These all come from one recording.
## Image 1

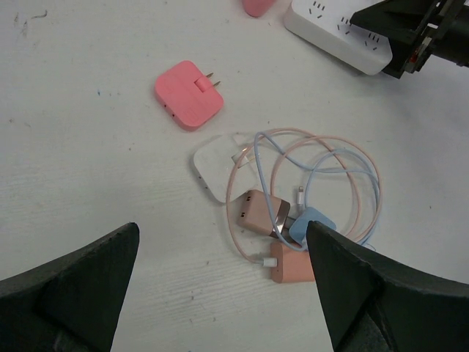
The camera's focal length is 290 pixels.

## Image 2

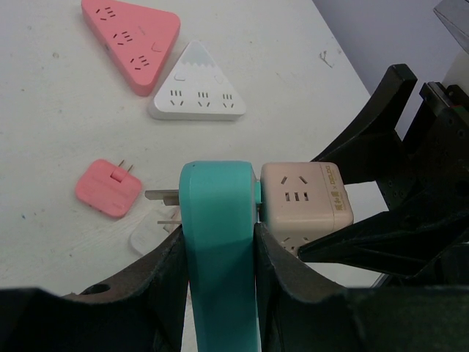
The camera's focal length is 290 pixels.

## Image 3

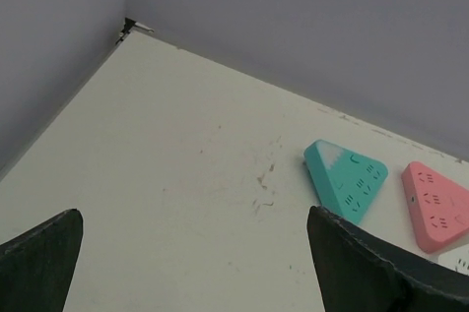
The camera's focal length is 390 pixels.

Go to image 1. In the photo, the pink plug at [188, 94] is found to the left of the gripper.
